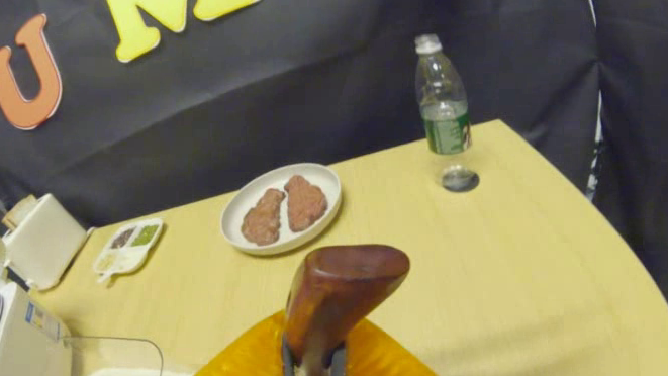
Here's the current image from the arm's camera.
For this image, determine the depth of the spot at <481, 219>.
The camera is 35.0 centimeters from the spot at <481, 219>.

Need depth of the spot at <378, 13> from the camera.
Depth: 52.6 centimeters.

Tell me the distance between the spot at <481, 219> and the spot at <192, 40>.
It comes to 61.6 centimeters.

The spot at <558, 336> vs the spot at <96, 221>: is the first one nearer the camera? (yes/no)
Yes

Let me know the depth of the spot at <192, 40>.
It's 54.3 centimeters away.

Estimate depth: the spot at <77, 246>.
60.5 centimeters or so.

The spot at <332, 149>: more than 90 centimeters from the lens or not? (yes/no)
No

